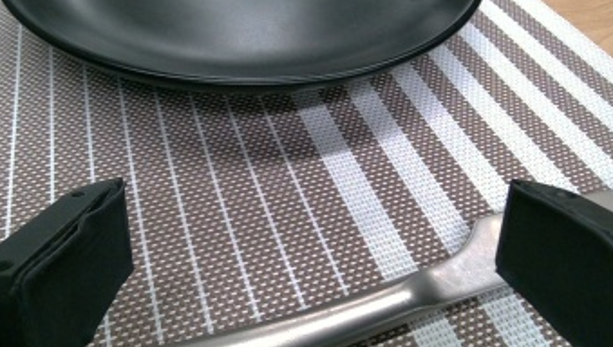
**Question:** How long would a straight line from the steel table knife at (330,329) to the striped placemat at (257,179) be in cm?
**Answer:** Approximately 5.3 centimetres

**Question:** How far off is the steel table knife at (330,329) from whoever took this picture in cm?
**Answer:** Approximately 10.0 centimetres

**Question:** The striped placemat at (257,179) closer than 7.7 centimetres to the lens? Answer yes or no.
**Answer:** No

